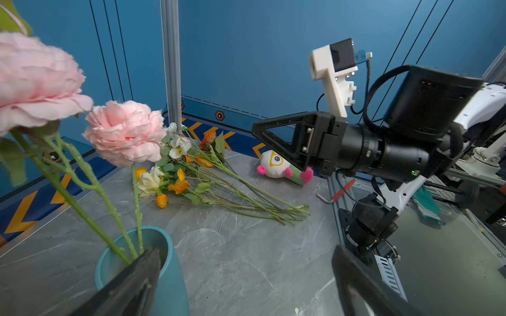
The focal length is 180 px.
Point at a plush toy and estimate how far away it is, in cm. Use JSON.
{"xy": [275, 167], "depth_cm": 62.7}
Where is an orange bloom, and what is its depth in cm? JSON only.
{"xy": [181, 183], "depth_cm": 48.5}
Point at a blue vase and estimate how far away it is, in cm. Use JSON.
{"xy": [171, 303], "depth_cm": 20.8}
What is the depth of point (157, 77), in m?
0.69
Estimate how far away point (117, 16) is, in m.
0.49
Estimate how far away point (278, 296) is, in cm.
37.1
